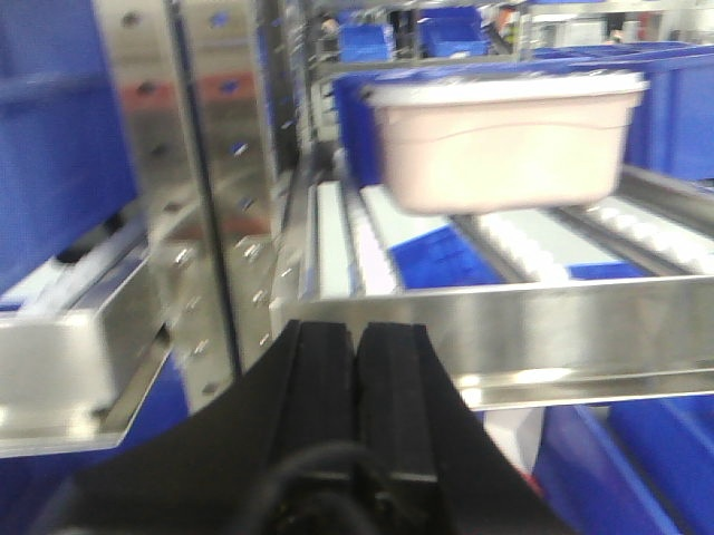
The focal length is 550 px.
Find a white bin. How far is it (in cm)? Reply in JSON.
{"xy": [502, 138], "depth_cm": 64.7}
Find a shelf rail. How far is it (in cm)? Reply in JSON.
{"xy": [580, 323], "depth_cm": 38.8}
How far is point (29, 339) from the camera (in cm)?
38.4
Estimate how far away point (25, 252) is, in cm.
49.7
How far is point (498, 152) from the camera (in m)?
0.653
